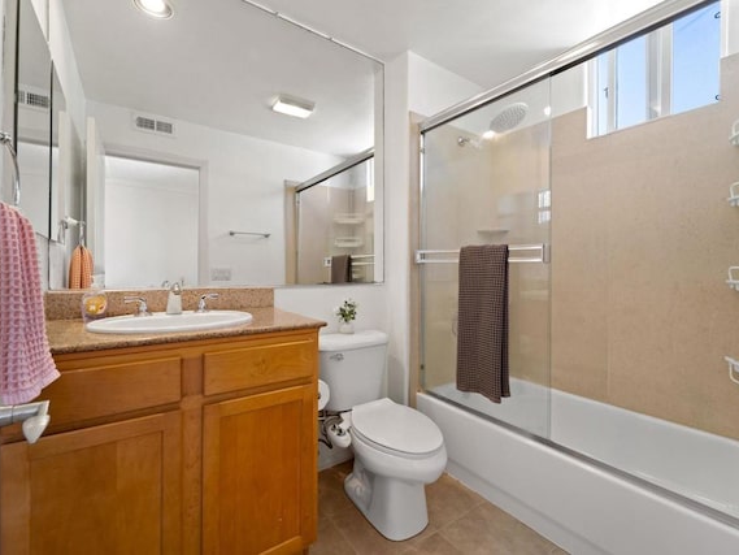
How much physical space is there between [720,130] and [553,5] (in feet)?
3.12

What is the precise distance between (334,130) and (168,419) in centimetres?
170

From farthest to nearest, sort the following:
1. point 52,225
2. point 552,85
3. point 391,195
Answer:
point 391,195 > point 552,85 > point 52,225

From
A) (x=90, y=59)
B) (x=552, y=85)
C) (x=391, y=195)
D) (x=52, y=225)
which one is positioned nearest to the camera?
(x=52, y=225)

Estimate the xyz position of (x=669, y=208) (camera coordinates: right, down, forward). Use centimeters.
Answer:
(142, -33, 162)

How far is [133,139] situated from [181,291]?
0.68 metres

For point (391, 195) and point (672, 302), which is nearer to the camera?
point (672, 302)

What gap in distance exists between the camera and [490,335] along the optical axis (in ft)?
5.67

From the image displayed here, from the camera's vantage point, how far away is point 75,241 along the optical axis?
4.59 ft

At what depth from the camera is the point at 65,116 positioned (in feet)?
4.25

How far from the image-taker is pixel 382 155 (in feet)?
7.25

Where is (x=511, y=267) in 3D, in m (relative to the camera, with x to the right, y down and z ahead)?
(0.77, -0.06, 1.88)

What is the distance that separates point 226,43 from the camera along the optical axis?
5.59ft

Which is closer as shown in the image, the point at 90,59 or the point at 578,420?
the point at 90,59

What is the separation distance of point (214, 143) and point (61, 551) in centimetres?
154

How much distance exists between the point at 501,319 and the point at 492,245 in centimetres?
39

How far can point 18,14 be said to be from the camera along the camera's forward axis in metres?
0.99

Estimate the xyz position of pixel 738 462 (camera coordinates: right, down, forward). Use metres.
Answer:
(1.49, 0.74, 1.38)

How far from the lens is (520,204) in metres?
1.83

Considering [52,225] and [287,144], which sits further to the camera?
[287,144]

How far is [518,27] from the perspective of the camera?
186 centimetres

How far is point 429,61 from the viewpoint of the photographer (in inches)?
85.0

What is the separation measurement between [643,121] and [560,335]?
121cm
